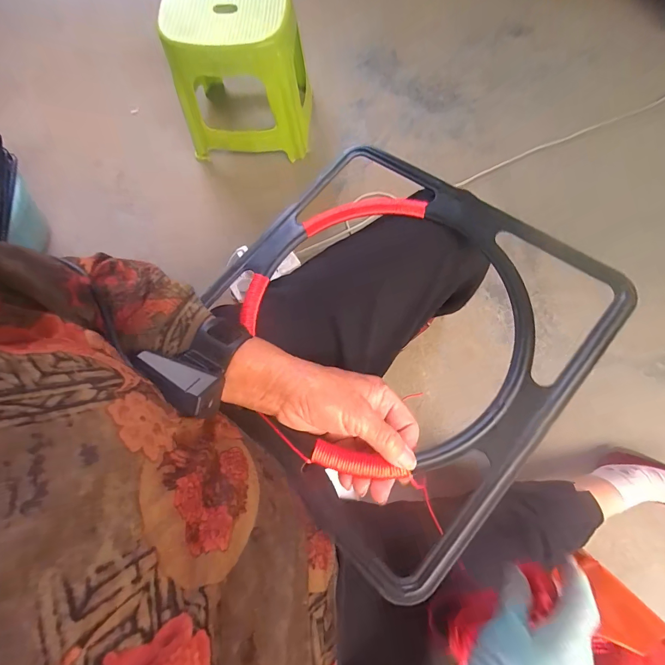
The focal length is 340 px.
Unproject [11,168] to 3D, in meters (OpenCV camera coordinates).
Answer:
(-0.841, -0.431, 0.894)

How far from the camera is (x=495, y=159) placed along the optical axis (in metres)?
0.992

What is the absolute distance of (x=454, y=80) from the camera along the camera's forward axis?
42.69 inches

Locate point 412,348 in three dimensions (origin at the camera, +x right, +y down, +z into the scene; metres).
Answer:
(0.203, 0.040, 0.867)

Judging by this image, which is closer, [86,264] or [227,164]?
[86,264]

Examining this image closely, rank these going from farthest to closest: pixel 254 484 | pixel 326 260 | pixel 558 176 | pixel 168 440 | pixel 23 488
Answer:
pixel 558 176
pixel 326 260
pixel 254 484
pixel 168 440
pixel 23 488

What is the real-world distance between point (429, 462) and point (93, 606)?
0.726 ft

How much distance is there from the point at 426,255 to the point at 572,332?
0.704m

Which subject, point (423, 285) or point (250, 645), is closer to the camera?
point (250, 645)

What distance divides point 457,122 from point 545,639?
122.7cm

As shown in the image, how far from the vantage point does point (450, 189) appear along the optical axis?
1.184ft

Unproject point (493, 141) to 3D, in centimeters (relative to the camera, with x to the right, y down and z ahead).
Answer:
(45.9, -54.4, 97.4)

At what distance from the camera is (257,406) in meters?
0.288

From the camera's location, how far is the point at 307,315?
35.0cm

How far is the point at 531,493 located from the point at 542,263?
1.910 feet

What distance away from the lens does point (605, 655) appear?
1.770ft

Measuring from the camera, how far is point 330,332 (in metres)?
0.347

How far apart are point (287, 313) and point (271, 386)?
0.324 feet

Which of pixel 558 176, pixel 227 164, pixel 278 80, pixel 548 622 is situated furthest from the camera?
pixel 227 164

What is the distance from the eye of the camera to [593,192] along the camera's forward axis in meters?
0.968

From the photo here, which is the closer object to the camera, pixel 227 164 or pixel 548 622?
pixel 548 622

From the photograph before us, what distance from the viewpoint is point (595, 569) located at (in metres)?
0.554

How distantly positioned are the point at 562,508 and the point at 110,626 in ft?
2.198
